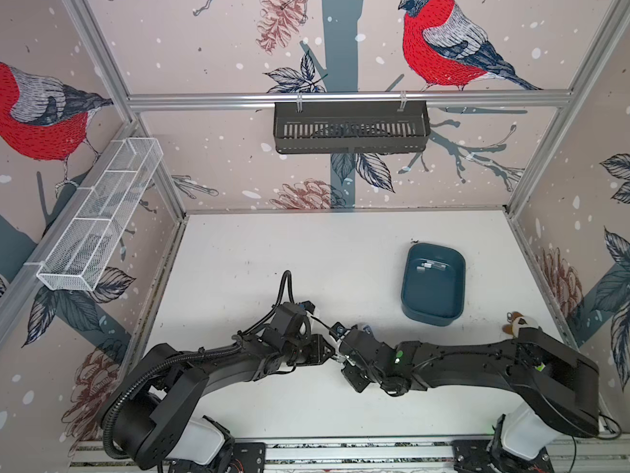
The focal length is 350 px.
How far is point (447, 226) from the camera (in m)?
1.197
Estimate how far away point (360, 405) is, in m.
0.829
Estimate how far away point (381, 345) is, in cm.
68.0
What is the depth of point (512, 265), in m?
1.082
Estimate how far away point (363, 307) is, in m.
0.985
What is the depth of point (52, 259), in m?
0.667
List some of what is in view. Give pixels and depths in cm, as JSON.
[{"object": "teal plastic tray", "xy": [433, 276], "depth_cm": 106.0}]
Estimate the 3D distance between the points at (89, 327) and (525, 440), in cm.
93.6
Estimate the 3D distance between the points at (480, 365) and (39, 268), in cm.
77.6
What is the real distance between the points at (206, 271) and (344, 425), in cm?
59.8
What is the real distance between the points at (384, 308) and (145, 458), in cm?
68.5
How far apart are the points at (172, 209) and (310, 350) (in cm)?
76.4
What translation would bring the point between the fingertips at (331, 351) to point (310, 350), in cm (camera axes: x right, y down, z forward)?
-4.9, -3.2, -9.1
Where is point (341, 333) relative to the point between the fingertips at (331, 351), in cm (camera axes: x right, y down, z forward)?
2.1, -7.8, -11.7
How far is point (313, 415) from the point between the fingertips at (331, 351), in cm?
15.1
